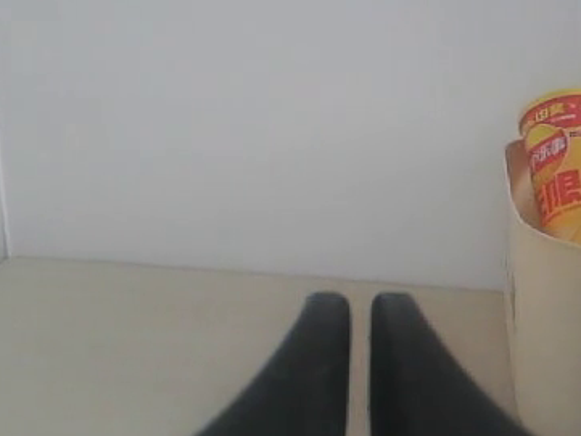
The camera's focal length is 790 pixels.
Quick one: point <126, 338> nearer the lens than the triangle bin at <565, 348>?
no
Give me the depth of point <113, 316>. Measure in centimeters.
approximately 69.6 centimeters
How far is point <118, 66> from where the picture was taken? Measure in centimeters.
approximately 72.0 centimeters
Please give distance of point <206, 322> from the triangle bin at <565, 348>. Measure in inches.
approximately 12.6 inches
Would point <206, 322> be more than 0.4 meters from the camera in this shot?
yes
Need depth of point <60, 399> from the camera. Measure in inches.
approximately 22.7 inches
